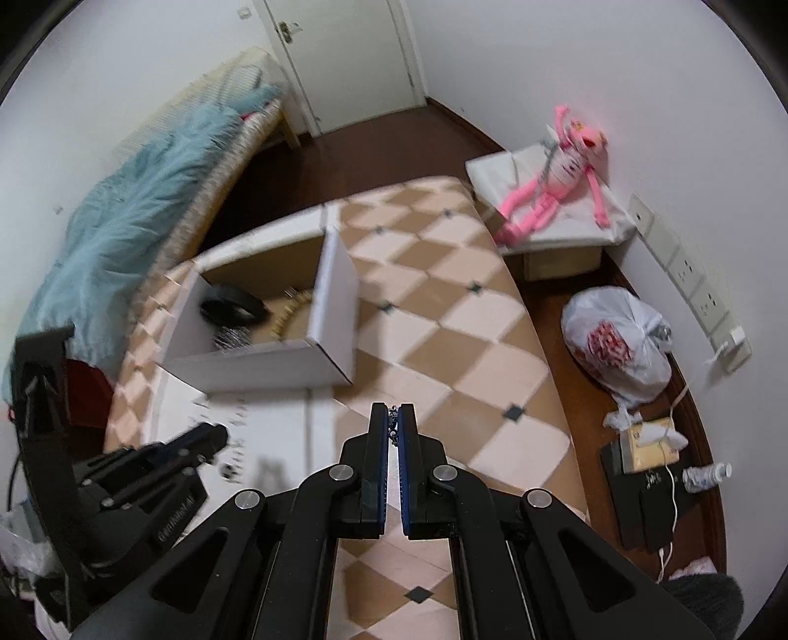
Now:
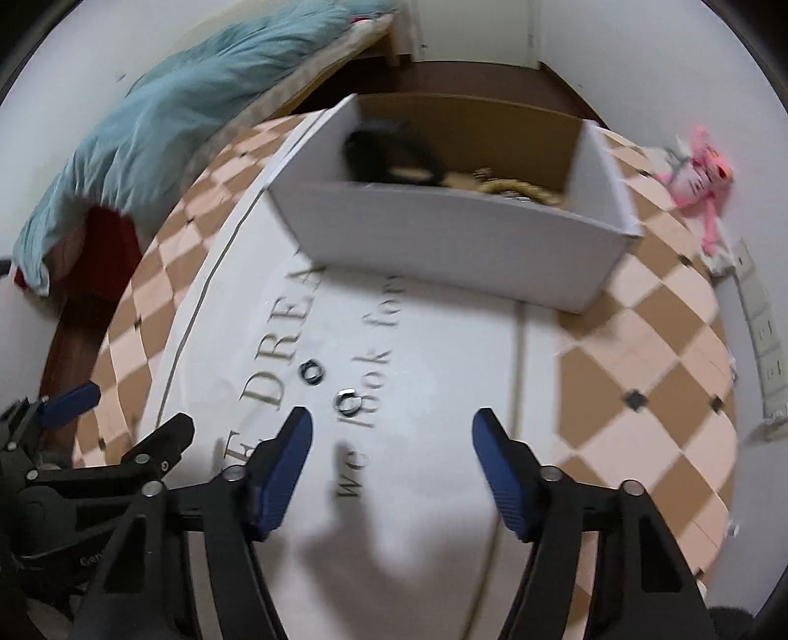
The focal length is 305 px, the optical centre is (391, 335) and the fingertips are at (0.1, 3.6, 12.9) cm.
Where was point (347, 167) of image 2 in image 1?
[208, 325]
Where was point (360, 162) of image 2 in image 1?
[215, 318]
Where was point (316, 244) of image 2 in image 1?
[199, 385]
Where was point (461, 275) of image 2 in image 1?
[267, 385]
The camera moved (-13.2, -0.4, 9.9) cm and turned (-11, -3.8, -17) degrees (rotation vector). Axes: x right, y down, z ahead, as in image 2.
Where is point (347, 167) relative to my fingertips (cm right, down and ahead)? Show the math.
In image 1: (208, 325)
Lens distortion: too large to triangulate
Depth by eye ≈ 19.9 cm
Right of the camera ≈ -3.3 cm
Down from the camera ≈ -12.4 cm
From the fingertips = (right, down, depth) − fingertips = (-3.3, -12.4, 19.9) − (0.1, 3.6, 12.9) = (-3.4, -16.0, 7.0) cm
Would the fingertips close on that exact spot? no
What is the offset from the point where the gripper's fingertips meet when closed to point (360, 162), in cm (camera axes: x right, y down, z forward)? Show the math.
In image 1: (215, 318)
Lens distortion: too large to triangulate
Depth by eye ≈ 19.4 cm
Right of the camera ≈ -2.3 cm
Down from the camera ≈ -12.5 cm
From the fingertips = (right, down, depth) − fingertips = (-2.3, -12.5, 19.4) − (0.1, 3.6, 12.9) = (-2.4, -16.1, 6.5) cm
Would the fingertips close on that exact spot? no
